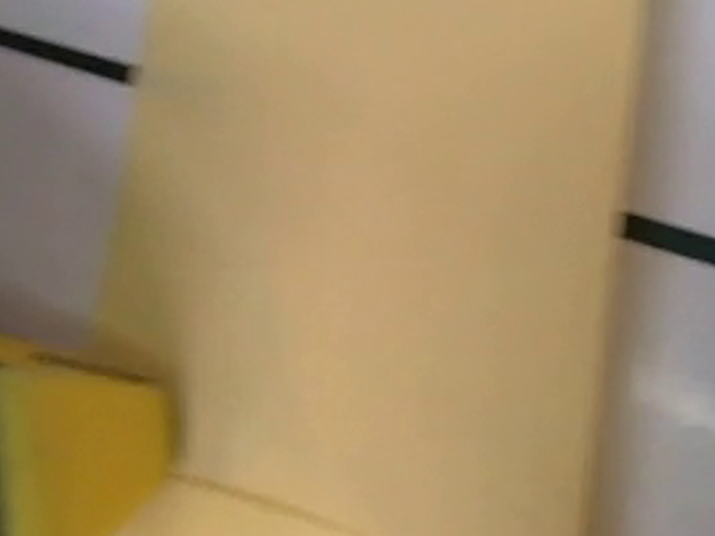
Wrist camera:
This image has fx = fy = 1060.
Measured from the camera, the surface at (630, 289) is 14.9 cm away.
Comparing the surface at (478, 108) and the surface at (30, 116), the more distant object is the surface at (30, 116).
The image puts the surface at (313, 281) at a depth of 16.9 cm.
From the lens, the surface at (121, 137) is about 18.9 cm away.
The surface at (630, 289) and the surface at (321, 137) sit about 5.5 cm from each other.
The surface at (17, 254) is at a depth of 19.6 cm.
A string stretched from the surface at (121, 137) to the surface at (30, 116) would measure 2.3 cm.
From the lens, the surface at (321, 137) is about 17.1 cm away.
